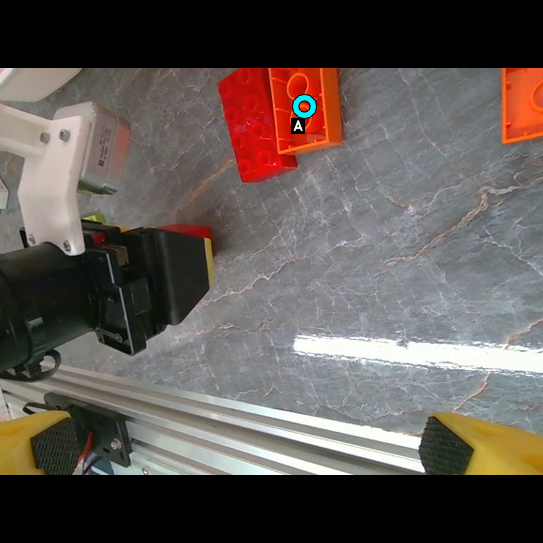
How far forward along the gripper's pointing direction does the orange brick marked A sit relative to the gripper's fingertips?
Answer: 149 millimeters
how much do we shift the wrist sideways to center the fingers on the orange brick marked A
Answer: right 30 millimeters
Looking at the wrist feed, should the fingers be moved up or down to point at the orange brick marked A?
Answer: up
